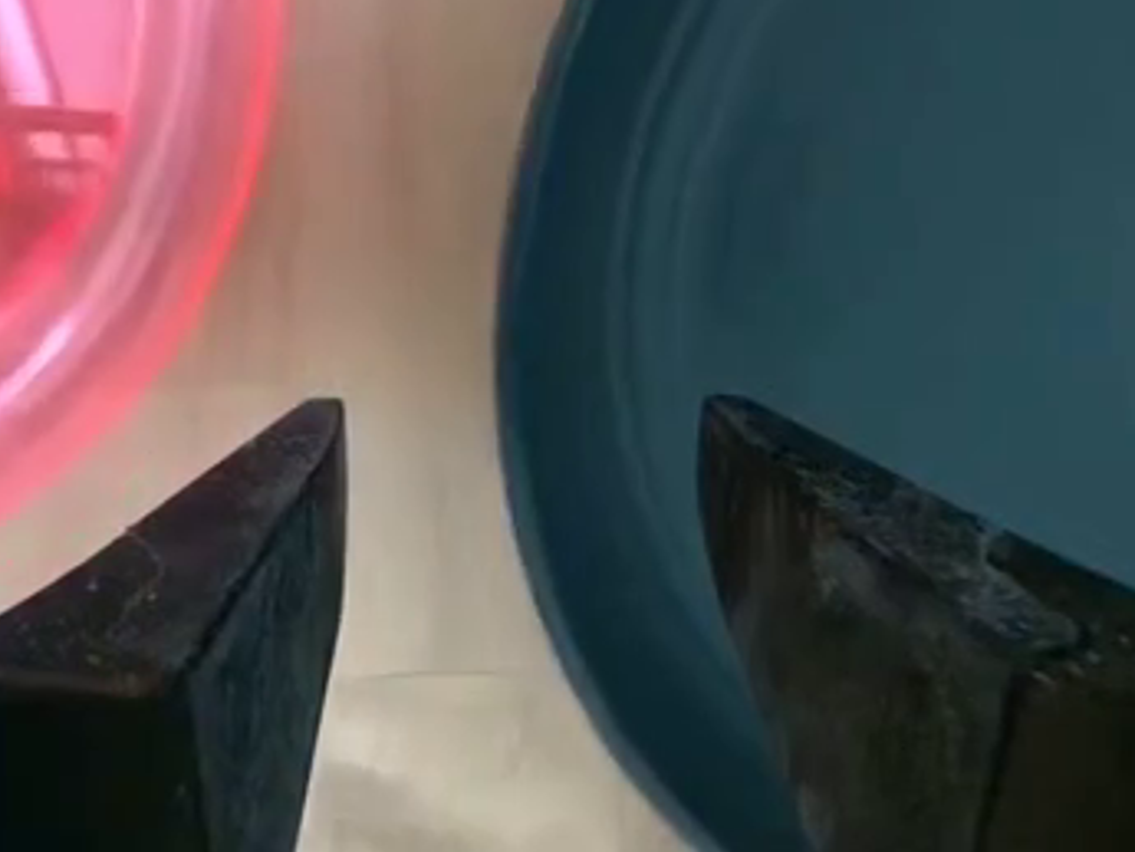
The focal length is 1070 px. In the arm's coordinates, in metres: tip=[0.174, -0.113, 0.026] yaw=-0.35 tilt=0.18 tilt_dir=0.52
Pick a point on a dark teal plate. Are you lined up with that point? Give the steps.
Dark teal plate: at (1001, 179)
Going straight down, the gripper lands at: (500, 394)
Error right in the picture: about 0.064 m
Error up in the picture: about 0.026 m
Picture right, in the arm's axes = (cos(yaw), sin(yaw)) = (cos(-0.35), sin(-0.35)) = (0.939, -0.343)
Picture up, in the arm's axes = (-sin(yaw), cos(yaw)) = (0.343, 0.939)
Move = error right * picture right + error up * picture up = 0.064 * (0.939, -0.343) + 0.026 * (0.343, 0.939) = (0.069, 0.002) m
Target = tip + move = (0.174, -0.113) + (0.069, 0.002) = (0.243, -0.111) m
Length of the move = sqrt(0.069^2 + 0.002^2) = 0.069 m
Lined up (within 0.02 m)? 0.069 >= 0.02, so no
